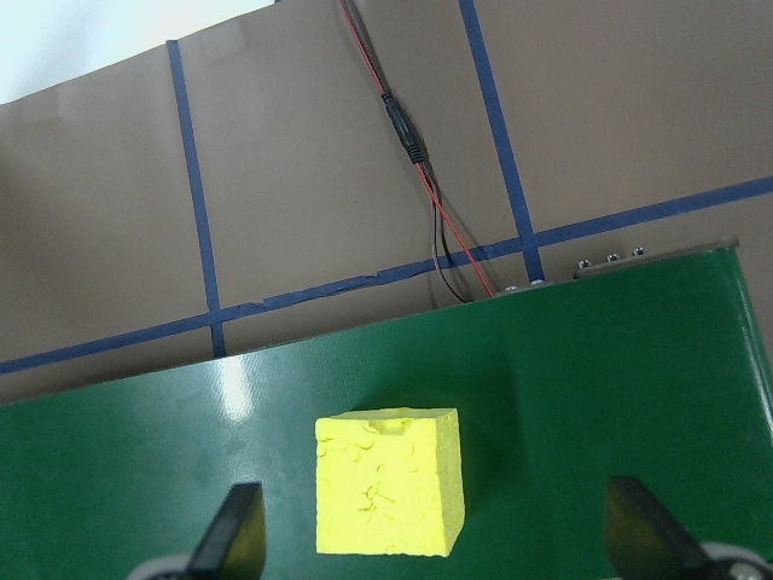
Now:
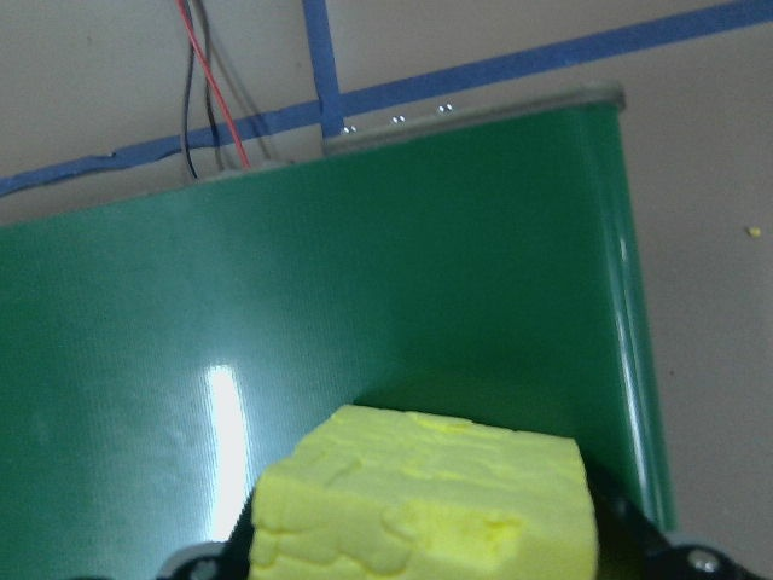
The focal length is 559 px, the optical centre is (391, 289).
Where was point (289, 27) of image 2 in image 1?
[496, 193]
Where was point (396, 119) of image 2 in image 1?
[573, 247]
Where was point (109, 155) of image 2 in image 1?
[374, 275]
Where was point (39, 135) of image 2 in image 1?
[320, 264]
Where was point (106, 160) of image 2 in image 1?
[373, 278]
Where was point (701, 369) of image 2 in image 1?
out of view
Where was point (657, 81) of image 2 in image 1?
[735, 221]
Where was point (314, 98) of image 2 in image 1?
[516, 236]
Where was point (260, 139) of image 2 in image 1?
[481, 262]
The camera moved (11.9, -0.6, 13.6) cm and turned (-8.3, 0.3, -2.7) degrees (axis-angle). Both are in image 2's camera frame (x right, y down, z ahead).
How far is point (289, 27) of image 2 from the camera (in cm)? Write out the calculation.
In image 1: (496, 193)
Lens distortion: small
Without the rotation = (496, 193) rotated by (8.3, -0.3, 2.7) degrees = (503, 112)
Parallax in x = 503 - 289 = 214 px
Pixels from centre = 503 - 391 = 112 px
Depth = (focal length * move right - pixels from centre * move ahead) / parallax = (559 * 11.9 - 112 * 13.6) / 214 = (6652.1 - 1523.2) / 214 = 5128.9 / 214 = 24.0 cm
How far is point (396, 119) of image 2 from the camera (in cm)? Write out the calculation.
In image 1: (573, 247)
Lens distortion: small
Without the rotation = (573, 247) rotated by (8.3, -0.3, 2.7) degrees = (577, 173)
Parallax in x = 577 - 396 = 181 px
Pixels from centre = 577 - 391 = 186 px
Depth = (focal length * move right - pixels from centre * move ahead) / parallax = (559 * 11.9 - 186 * 13.6) / 181 = (6652.1 - 2529.6) / 181 = 4122.5 / 181 = 22.8 cm
